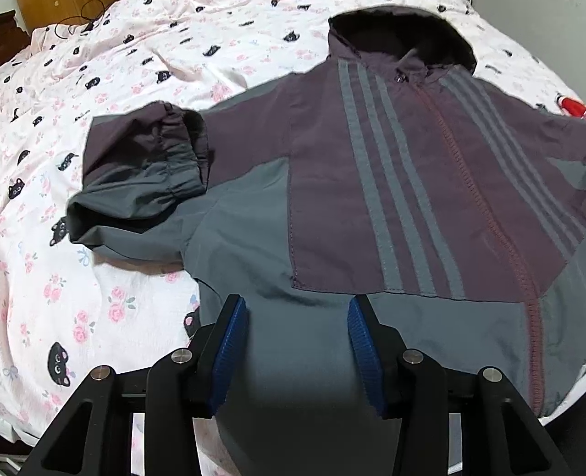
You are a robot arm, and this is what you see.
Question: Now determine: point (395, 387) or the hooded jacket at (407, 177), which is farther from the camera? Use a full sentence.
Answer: Between point (395, 387) and the hooded jacket at (407, 177), the greater distance from the camera belongs to the hooded jacket at (407, 177).

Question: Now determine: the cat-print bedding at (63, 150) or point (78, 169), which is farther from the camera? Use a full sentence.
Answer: Between the cat-print bedding at (63, 150) and point (78, 169), the greater distance from the camera belongs to the cat-print bedding at (63, 150).

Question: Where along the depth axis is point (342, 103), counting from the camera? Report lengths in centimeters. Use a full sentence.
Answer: Point (342, 103) is at a depth of 22 centimeters.

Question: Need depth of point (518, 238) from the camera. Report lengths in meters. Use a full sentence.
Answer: The estimated depth of point (518, 238) from the camera is 0.15 meters.

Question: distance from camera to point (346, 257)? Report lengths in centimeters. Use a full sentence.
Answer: From the lens, point (346, 257) is about 14 centimeters away.

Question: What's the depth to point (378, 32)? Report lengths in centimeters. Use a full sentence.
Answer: In this image, the depth of point (378, 32) is roughly 30 centimeters.

